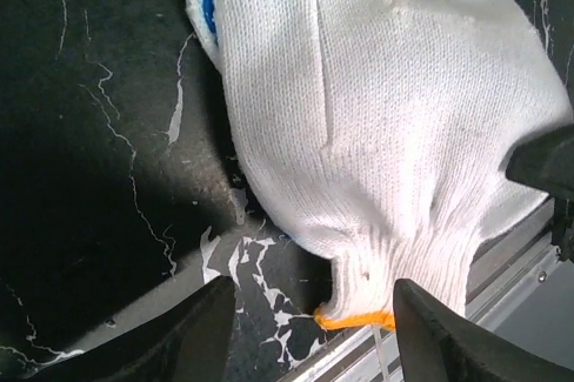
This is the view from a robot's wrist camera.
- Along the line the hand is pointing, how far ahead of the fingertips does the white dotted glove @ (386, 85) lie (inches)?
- That'd be 1.8 inches.
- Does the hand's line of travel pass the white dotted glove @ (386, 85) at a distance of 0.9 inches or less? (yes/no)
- No.
